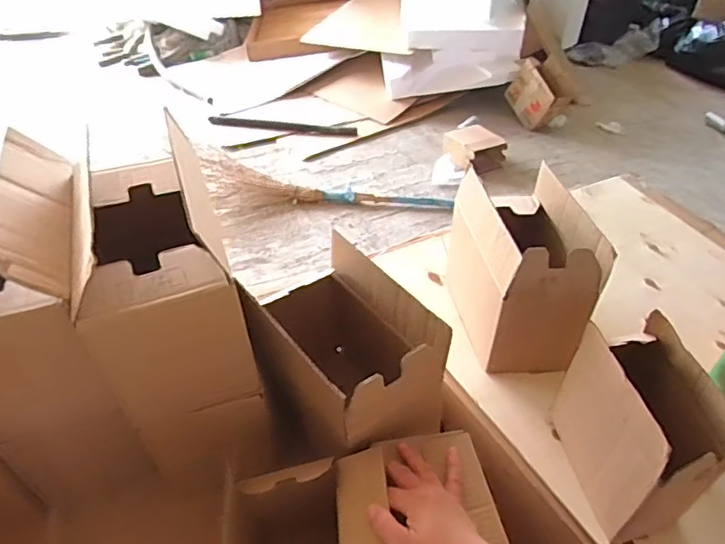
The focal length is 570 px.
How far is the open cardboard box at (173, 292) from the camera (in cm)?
62.9
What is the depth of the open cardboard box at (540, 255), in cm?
85.0
